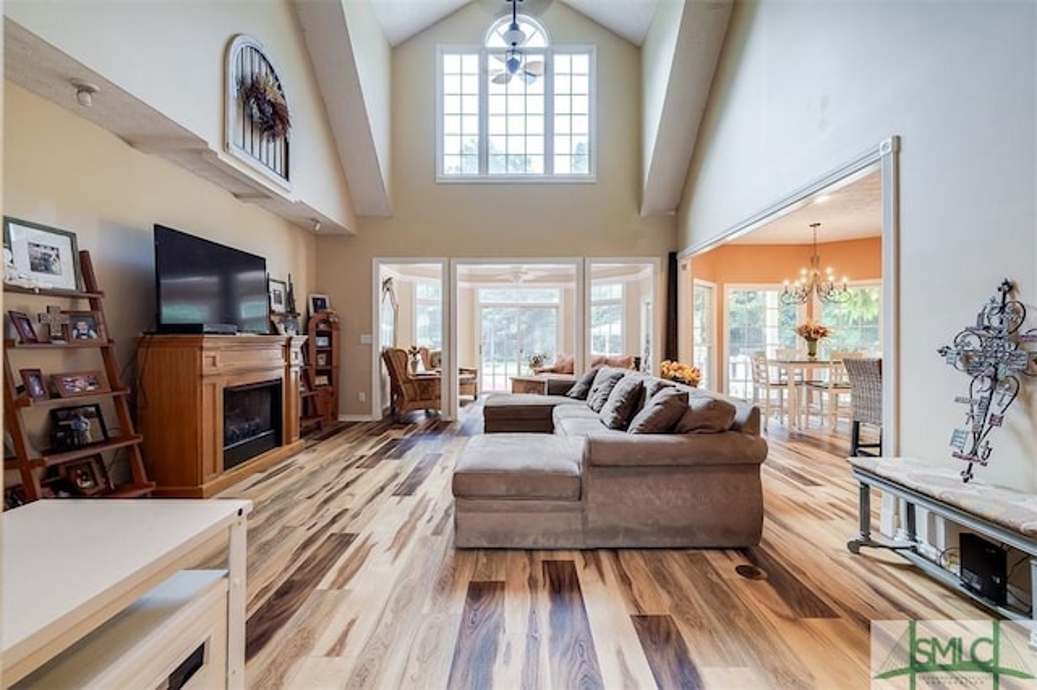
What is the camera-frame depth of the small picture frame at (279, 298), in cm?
566.0
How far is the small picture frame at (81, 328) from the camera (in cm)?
310.5
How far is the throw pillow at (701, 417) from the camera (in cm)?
284.8
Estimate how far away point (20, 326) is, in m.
2.77
